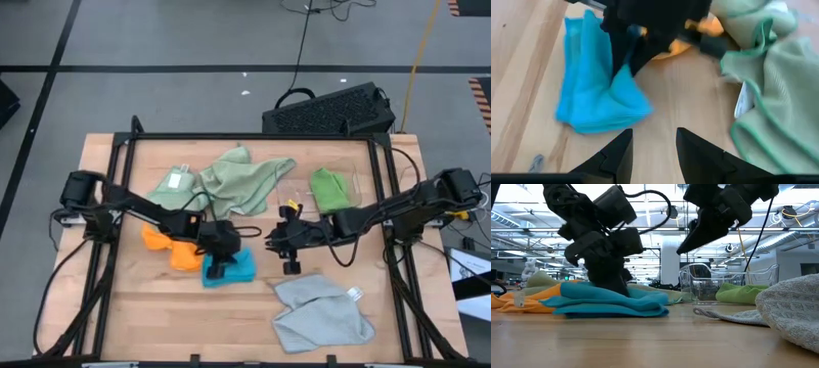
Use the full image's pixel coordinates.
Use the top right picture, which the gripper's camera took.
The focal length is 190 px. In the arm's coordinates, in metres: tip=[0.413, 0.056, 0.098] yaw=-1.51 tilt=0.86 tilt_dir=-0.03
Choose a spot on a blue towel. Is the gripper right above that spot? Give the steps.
Blue towel: pixel (596, 86)
Going straight down, the gripper lands at: (635, 166)
Gap right in the picture ≈ -0.051 m
Gap up in the picture ≈ 0.088 m
Picture right, in the arm's axes = (cos(yaw), sin(yaw)) = (cos(-1.51), sin(-1.51)) = (0.061, -0.998)
Picture up, in the arm's axes = (-sin(yaw), cos(yaw)) = (0.998, 0.061)
Move = gap right × picture right + gap up × picture up = -0.051 × (0.061, -0.998) + 0.088 × (0.998, 0.061) = (0.085, 0.056) m
New position = tip + move = (0.413, 0.056) + (0.085, 0.056) = (0.498, 0.112) m
Distance to move = √(0.085² + 0.056²) = 0.102 m
Lined up (within 0.02 m)? 0.102 ≥ 0.02, so no
